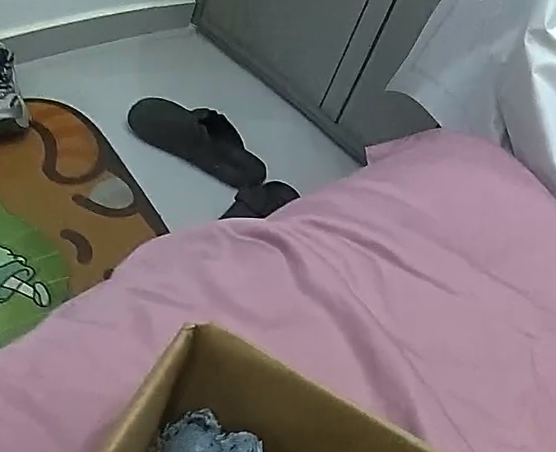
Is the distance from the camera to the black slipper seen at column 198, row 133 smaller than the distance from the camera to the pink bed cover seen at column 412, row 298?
No.

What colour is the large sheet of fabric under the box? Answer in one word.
Pink

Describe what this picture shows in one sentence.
An open cardboard box with something grey and crumpled inside sits on pink fabric, with dark slippers and a colourful mat on the floor beyond.

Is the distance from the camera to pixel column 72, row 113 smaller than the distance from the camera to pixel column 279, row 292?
No.

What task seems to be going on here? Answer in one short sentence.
It looks like something grey and crumpled is being put into or taken out of a cardboard box on a bed.

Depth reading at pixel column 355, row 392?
34.9 cm.

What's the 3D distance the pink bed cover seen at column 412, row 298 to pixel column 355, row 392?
10.2 cm.

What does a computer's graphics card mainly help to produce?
Images on the screen

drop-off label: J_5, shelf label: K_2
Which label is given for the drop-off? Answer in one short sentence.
The drop-off label is J_5.

